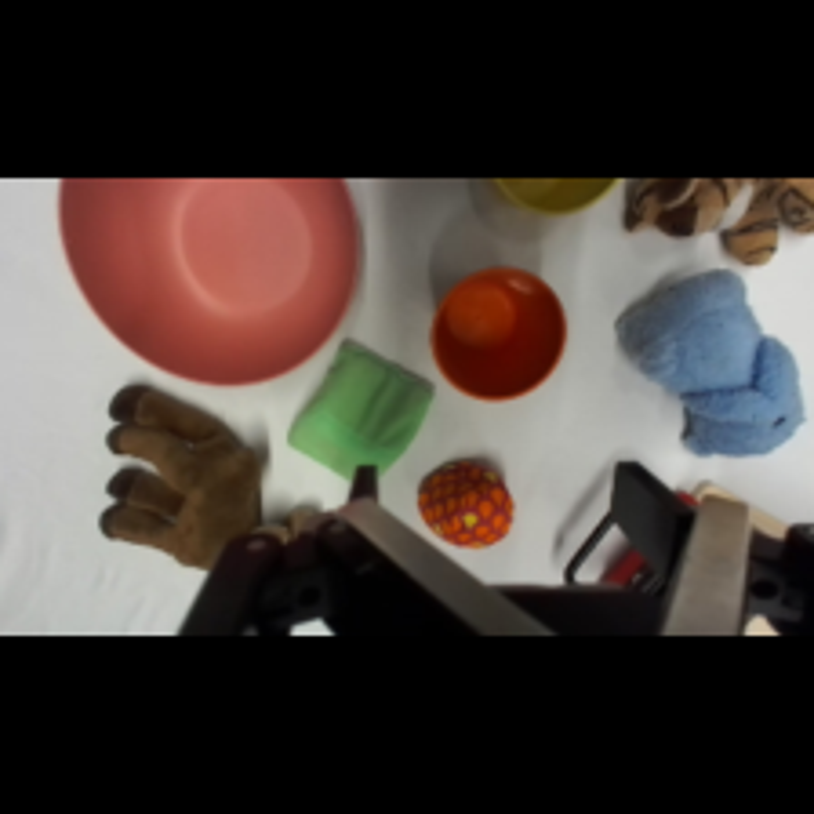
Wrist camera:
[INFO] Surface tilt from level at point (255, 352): 62°
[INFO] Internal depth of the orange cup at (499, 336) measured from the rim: 0.077 m
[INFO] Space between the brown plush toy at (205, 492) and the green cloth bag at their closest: 0.028 m
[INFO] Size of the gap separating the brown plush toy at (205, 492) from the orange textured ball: 0.124 m
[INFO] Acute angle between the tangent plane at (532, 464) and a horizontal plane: 0°
